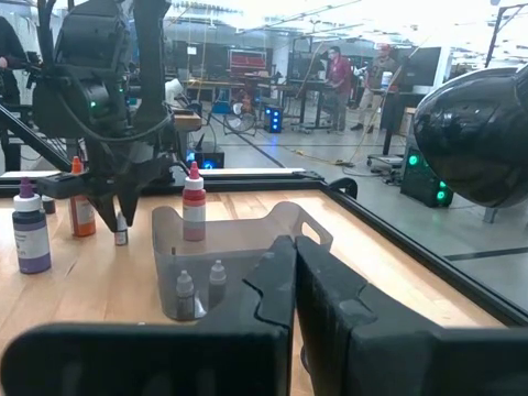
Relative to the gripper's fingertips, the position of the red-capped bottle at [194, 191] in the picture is higher.
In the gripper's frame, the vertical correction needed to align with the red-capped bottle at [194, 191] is 9.9 cm down.
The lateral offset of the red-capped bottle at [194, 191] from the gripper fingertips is 9.3 cm left.
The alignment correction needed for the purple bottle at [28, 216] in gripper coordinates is 29.0 cm left and 11.5 cm down.
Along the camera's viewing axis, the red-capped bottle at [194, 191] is 46.5 cm out.
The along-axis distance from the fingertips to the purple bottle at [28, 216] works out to 30.0 cm.
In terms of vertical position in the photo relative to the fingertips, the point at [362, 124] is further up.
